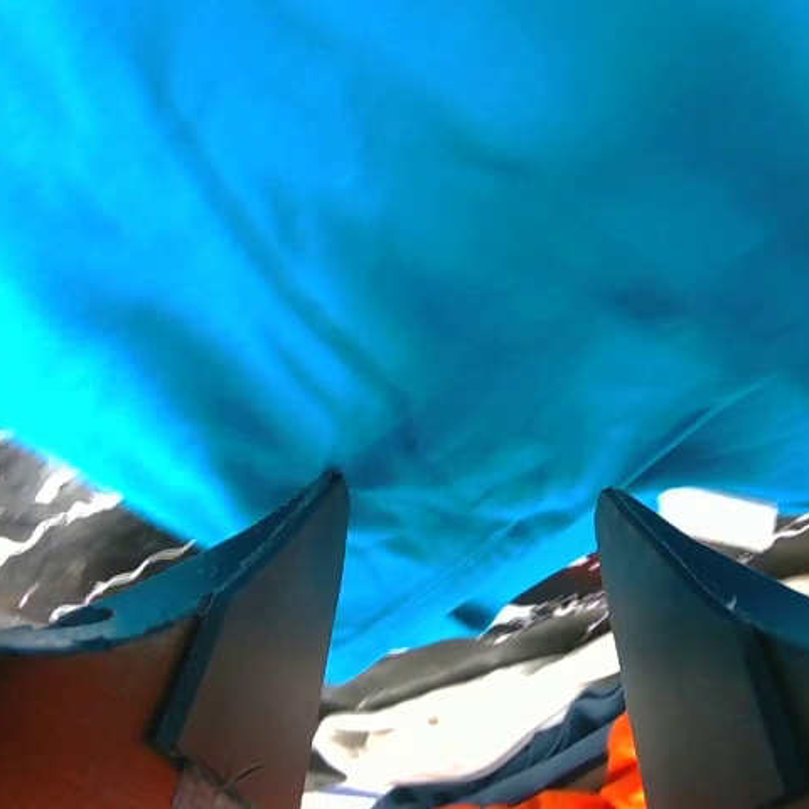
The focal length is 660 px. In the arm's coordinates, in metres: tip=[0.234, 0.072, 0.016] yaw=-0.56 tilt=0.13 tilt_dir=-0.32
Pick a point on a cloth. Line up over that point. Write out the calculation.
Cloth: pixel (457, 732)
Going straight down, the gripper lands at: (464, 492)
Offset right in the picture ≈ -0.007 m
Offset up in the picture ≈ -0.174 m
Picture right, in the arm's axes = (cos(yaw), sin(yaw)) = (cos(-0.56), sin(-0.56)) = (0.847, -0.531)
Picture up, in the arm's axes = (-sin(yaw), cos(yaw)) = (0.531, 0.847)
Move = offset right × picture right + offset up × picture up = -0.007 × (0.847, -0.531) + (-0.174) × (0.531, 0.847) = (-0.098, -0.144) m
Target = tip + move = (0.234, 0.072) + (-0.098, -0.144) = (0.136, -0.072) m
Distance to move = √((-0.098)² + (-0.144)²) = 0.174 m
Lined up before the move (within 0.02 m)? 0.174 ≥ 0.02, so no
